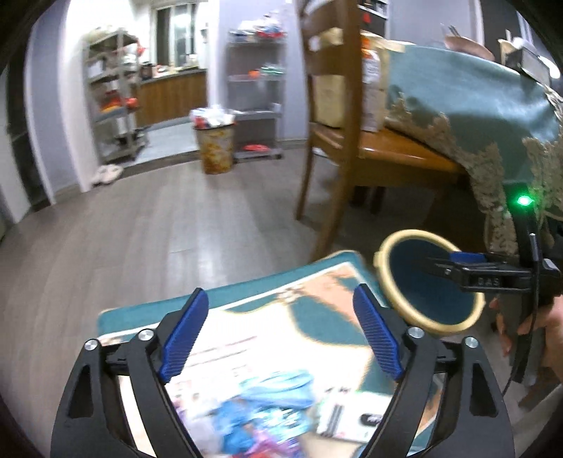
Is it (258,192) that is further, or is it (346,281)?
(258,192)

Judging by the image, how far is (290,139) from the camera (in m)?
1.58

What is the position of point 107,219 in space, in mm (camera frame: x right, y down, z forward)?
(-925, -71, 866)

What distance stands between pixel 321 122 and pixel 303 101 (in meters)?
1.08

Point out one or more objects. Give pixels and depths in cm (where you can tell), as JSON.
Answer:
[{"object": "yellow bin", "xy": [214, 148], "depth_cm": 110.2}, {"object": "cream-rimmed blue bin", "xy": [378, 261], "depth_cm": 37.2}, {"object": "teal lace cloth", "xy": [474, 105]}, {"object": "wooden chair", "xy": [327, 148], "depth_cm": 49.5}, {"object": "flat white pack", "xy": [352, 416]}]

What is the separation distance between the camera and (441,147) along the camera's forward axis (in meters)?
0.44

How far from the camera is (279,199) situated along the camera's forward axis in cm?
101.2

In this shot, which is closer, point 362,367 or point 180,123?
point 362,367

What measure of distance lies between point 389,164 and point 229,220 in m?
0.66

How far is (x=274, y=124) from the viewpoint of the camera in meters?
1.38

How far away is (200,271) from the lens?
2.187 ft

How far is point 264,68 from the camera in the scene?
99.6cm

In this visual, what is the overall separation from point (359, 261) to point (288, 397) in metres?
0.29

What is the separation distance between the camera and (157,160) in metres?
1.45

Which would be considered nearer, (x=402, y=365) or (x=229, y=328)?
(x=402, y=365)

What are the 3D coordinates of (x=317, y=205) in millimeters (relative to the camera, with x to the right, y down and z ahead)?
(159, -123, 979)

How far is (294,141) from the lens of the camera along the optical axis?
1592mm

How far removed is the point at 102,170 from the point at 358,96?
1785 millimetres
